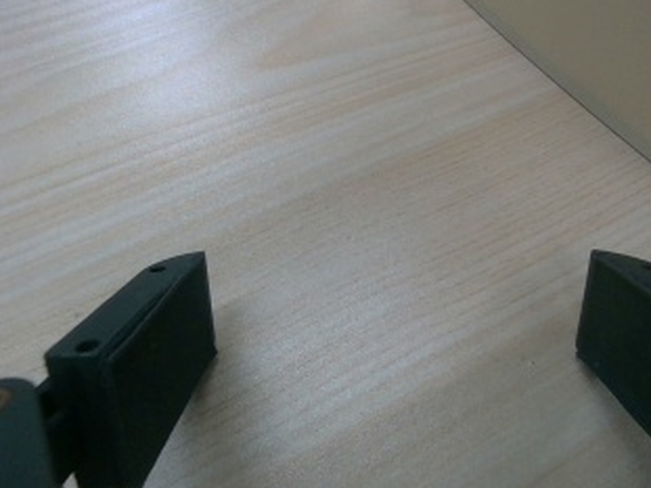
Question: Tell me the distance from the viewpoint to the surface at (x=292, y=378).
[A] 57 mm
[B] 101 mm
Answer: [B]

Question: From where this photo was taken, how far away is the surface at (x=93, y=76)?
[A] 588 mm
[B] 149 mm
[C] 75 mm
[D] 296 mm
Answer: [B]

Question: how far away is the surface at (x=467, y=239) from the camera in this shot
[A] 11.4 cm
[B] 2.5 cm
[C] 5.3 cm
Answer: [A]

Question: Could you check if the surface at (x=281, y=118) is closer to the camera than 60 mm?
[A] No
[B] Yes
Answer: [A]

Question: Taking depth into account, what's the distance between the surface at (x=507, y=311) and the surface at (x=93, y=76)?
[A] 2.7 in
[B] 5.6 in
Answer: [B]

